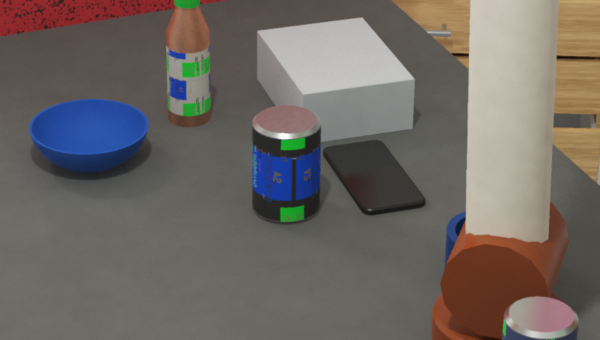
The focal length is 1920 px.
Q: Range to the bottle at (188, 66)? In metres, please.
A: 2.2m
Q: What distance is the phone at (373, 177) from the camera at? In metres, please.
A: 2.2m
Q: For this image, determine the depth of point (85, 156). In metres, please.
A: 2.1m
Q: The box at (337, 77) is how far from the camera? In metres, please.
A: 2.2m
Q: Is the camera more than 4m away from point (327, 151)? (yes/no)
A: no
